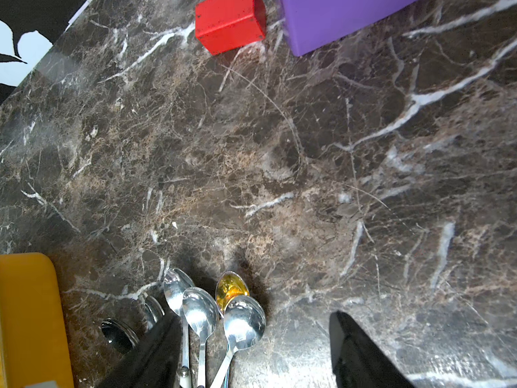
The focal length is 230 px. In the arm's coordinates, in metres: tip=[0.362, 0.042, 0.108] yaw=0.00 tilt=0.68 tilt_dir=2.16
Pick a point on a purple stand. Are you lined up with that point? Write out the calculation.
Purple stand: pixel (334, 13)
Going straight down, the gripper lands at: (303, 269)
Gap right in the picture ≈ 0.031 m
Gap up in the picture ≈ 0.173 m
Picture right, in the arm's axes = (cos(yaw), sin(yaw)) = (cos(0.00), sin(0.00)) = (1.000, 0.000)
Picture up, in the arm's axes = (-sin(yaw), cos(yaw)) = (0.000, 1.000)
Move = gap right × picture right + gap up × picture up = 0.031 × (1.000, 0.000) + 0.173 × (0.000, 1.000) = (0.031, 0.173) m
Target = tip + move = (0.362, 0.042) + (0.031, 0.173) = (0.393, 0.215) m
Length of the move = √(0.031² + 0.173²) = 0.176 m
Lined up (within 0.02 m)? 0.176 ≥ 0.02, so no
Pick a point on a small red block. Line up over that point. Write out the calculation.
Small red block: pixel (230, 18)
Going straight down, the gripper lands at: (303, 269)
Gap right in the picture ≈ -0.051 m
Gap up in the picture ≈ 0.194 m
Picture right, in the arm's axes = (cos(yaw), sin(yaw)) = (cos(0.00), sin(0.00)) = (1.000, 0.000)
Picture up, in the arm's axes = (-sin(yaw), cos(yaw)) = (0.000, 1.000)
Move = gap right × picture right + gap up × picture up = -0.051 × (1.000, 0.000) + 0.194 × (0.000, 1.000) = (-0.051, 0.194) m
Target = tip + move = (0.362, 0.042) + (-0.051, 0.194) = (0.311, 0.236) m
Length of the move = √((-0.051)² + 0.194²) = 0.201 m
Lined up before moving (within 0.02 m)? 0.201 ≥ 0.02, so no
